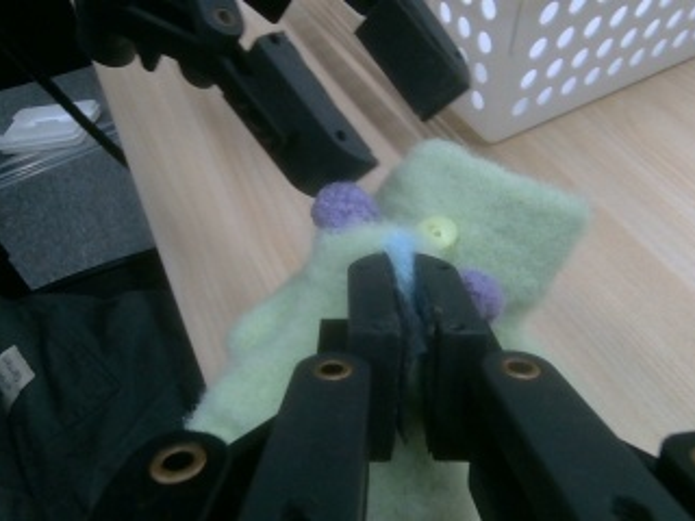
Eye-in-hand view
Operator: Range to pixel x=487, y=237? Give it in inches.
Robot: 4.0 inches
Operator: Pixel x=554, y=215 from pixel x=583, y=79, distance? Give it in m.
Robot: 0.170 meters
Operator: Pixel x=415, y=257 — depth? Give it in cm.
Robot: 9.9 centimeters
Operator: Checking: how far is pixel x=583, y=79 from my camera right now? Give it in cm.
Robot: 23.0 centimeters
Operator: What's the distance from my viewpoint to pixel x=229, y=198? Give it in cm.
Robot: 23.8 centimeters
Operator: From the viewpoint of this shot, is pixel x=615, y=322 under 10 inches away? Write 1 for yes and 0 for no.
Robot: 1
